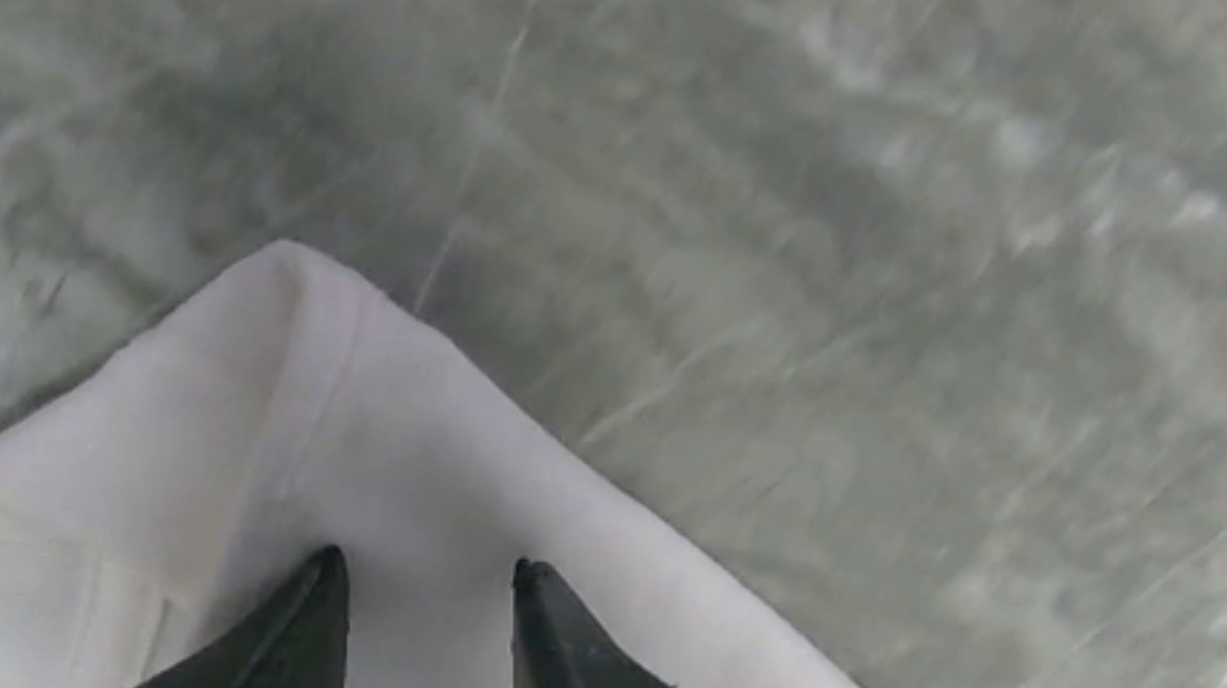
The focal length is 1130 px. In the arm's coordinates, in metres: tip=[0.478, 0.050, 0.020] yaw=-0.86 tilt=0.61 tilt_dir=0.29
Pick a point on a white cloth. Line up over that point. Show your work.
White cloth: at (290, 414)
Going straight down, the gripper lands at: (413, 562)
Offset right in the image ≈ -0.016 m
Offset up in the image ≈ 0.023 m
Image right, in the arm's axes = (cos(yaw), sin(yaw)) = (cos(-0.86), sin(-0.86)) = (0.652, -0.758)
Image up, in the arm's axes = (-sin(yaw), cos(yaw)) = (0.758, 0.652)
Move = offset right * image right + offset up * image up = -0.016 * (0.652, -0.758) + 0.023 * (0.758, 0.652) = (0.007, 0.027) m
Goal = tip + move = (0.478, 0.050) + (0.007, 0.027) = (0.485, 0.077) m
Length of the move = sqrt(0.007^2 + 0.027^2) = 0.028 m
Already lined up (within 0.02 m)? 0.028 >= 0.02, so no
